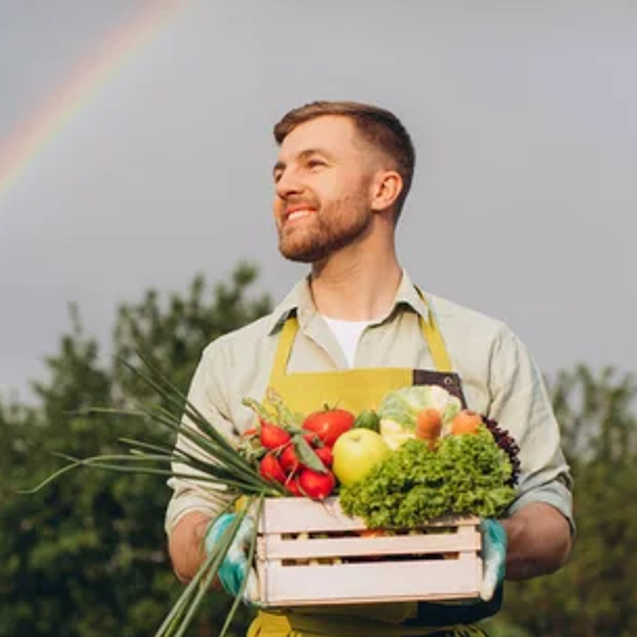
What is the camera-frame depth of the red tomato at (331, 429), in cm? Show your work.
Opposite edges: (301, 426), (353, 426)
Actual size parallel to the image plane ≈ 10.7 cm
Apparent size = 353 - 301 = 52 px
Focal length ≈ 1480 px
Depth = focal length × actual size / apparent size = 1480 × 10.7 / 52 = 304.5 cm
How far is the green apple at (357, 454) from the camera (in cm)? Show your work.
Opposite edges: (333, 472), (382, 436)
Actual size parallel to the image plane ≈ 12.2 cm
Apparent size = √((382 - 333)² + (472 - 436)²) = 61 px
Depth = focal length × actual size / apparent size = 1480 × 12.2 / 61 = 296.0 cm
